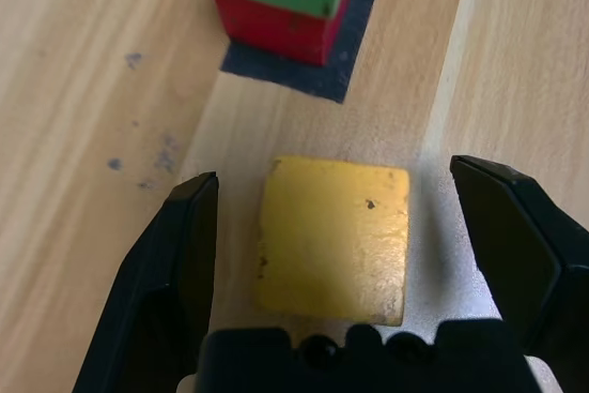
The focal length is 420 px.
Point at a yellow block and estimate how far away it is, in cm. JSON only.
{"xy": [334, 241], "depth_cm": 10.5}
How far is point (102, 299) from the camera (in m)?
0.140
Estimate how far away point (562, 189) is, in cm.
14.0
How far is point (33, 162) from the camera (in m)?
0.153
